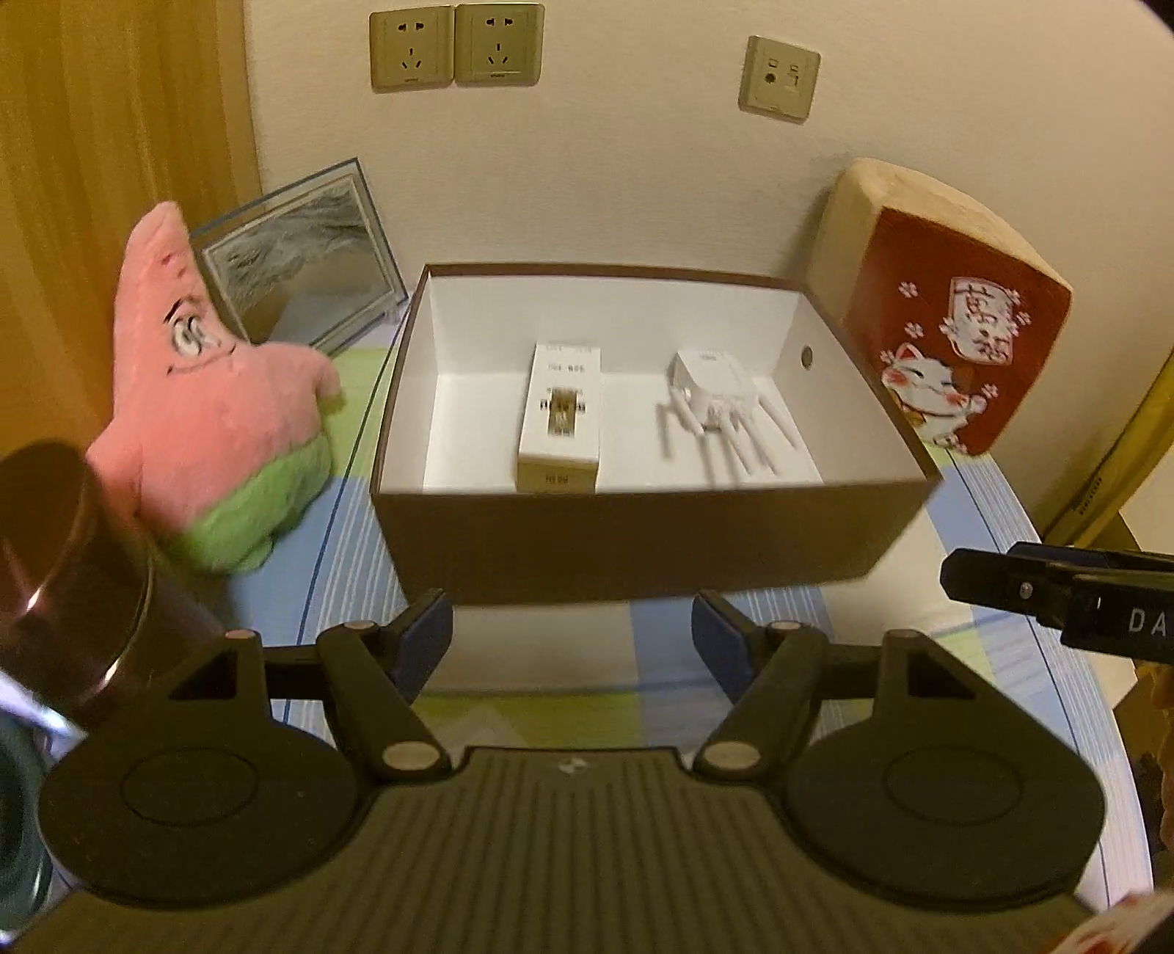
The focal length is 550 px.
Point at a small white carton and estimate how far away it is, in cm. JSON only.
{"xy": [562, 419], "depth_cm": 41.6}
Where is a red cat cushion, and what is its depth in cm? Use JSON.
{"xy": [947, 309], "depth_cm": 38.9}
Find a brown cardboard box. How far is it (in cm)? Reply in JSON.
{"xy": [646, 544], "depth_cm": 29.7}
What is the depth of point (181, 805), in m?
0.041
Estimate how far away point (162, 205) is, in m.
0.250
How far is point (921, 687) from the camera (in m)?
0.074
